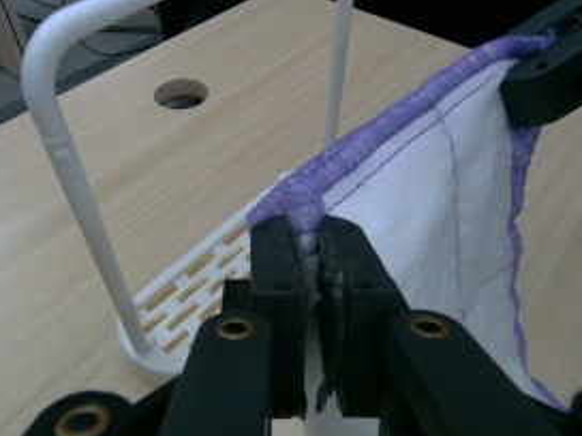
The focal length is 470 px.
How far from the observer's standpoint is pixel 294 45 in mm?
483

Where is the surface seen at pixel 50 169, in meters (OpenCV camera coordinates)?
(-0.185, -0.037, 0.346)

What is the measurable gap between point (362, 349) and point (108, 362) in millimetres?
215

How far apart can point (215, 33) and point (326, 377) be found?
0.48 m

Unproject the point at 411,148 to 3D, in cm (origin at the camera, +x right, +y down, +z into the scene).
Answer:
(3.0, -1.7, 11.8)

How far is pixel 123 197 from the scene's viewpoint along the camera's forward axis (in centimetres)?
33.1

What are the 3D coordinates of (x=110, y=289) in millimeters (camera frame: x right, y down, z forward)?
(-73, 29, 184)

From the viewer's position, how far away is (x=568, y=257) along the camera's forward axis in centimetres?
31.5

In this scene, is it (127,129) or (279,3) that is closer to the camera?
(127,129)

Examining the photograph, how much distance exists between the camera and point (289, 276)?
79 millimetres

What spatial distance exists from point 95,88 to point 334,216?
0.39m

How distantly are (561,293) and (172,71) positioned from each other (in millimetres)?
370

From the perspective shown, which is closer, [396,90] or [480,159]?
[480,159]

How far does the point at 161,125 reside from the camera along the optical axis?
15.27 inches

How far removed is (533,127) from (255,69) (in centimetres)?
34.0

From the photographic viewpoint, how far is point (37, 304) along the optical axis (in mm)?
270

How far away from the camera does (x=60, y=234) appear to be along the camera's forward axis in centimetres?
30.5

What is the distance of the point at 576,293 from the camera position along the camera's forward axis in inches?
11.63

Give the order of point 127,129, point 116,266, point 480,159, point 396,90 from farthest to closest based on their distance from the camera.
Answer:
point 396,90, point 127,129, point 116,266, point 480,159

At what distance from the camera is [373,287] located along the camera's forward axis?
0.246 feet

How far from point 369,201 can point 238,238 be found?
195mm

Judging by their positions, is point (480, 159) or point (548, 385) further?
point (548, 385)

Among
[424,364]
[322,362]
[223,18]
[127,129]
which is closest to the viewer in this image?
[424,364]
